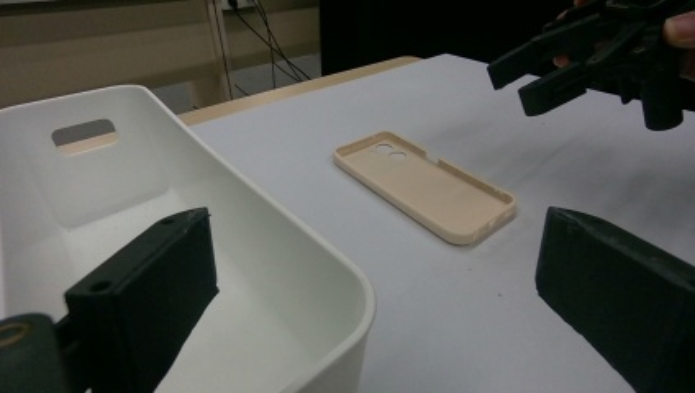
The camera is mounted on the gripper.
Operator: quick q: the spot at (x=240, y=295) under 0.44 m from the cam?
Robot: yep
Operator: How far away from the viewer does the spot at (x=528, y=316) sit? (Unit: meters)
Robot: 0.219
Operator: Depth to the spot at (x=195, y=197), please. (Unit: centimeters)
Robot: 25.5
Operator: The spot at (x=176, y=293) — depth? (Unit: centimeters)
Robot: 7.7
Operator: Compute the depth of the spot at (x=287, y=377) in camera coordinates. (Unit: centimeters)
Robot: 18.7
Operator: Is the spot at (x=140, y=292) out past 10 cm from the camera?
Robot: nope
